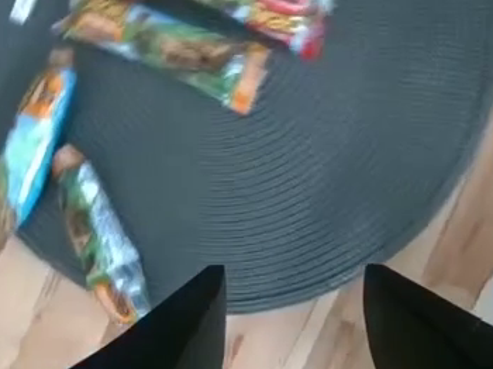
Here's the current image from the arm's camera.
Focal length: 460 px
Keeping the orange-brown bar at (x=171, y=45) visible while masking the blue bar at (x=28, y=140), from which side of the image should a card slide in: right or left? Answer: Left
If a hook dragged the blue bar at (x=28, y=140) horizontally until it reached the nearer side edge of the picture, would it move left or right? Answer: Left
Could the gripper sweep through the whole left half of the photo and hit the orange-brown bar at (x=171, y=45)? Answer: Yes
After applying np.flipud to the image, which would appear lower, the blue bar at (x=28, y=140) or the orange-brown bar at (x=171, y=45)? Answer: The orange-brown bar
Would the green-wrapped bar at (x=99, y=244) have to move leftward in the picture to reach its centre? Answer: No
